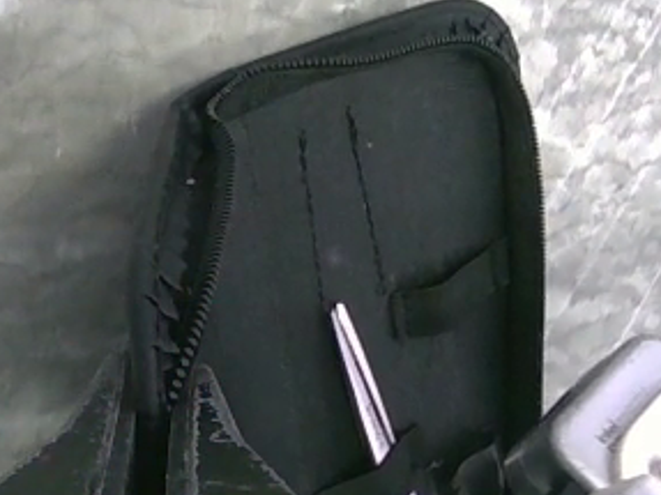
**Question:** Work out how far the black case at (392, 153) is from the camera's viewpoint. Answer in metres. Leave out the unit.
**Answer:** 0.239

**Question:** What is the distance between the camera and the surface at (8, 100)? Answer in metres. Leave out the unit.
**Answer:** 0.174

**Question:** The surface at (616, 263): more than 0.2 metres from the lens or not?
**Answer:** yes

